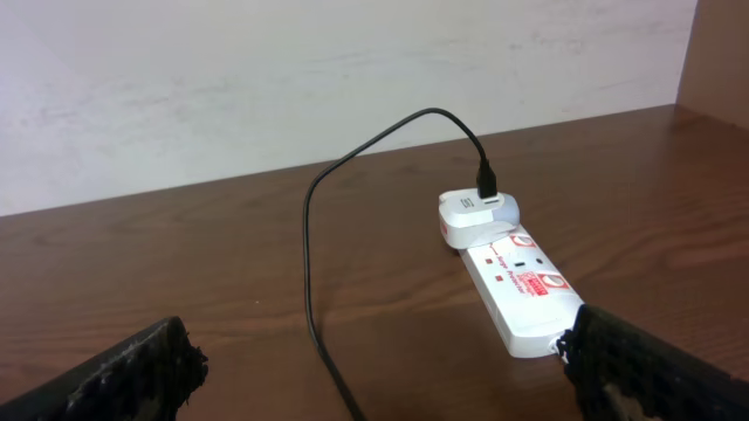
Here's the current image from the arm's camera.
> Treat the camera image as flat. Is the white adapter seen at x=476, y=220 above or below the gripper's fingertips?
above
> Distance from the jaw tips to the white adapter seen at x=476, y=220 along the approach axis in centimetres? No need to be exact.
23cm
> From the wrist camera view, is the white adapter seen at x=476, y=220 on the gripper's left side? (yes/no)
no
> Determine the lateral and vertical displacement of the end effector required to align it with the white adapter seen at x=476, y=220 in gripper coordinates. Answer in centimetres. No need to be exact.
right 9cm, then down 8cm
